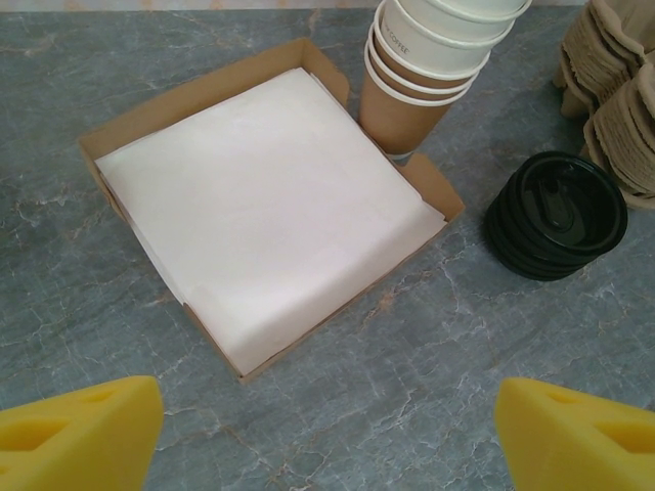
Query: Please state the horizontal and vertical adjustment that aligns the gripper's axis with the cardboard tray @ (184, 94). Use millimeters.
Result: Left 115 mm and up 42 mm
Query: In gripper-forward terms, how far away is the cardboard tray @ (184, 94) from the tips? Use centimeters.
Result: 26.9 cm
